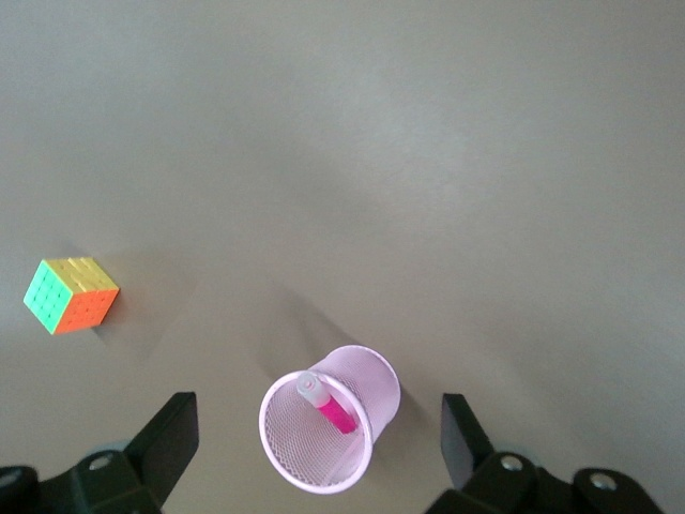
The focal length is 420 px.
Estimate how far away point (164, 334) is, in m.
0.47
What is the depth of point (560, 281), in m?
0.32
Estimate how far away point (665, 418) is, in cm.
29.9
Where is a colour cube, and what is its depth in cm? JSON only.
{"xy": [71, 295], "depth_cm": 43.6}
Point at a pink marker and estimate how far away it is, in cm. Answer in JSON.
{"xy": [329, 403], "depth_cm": 31.2}
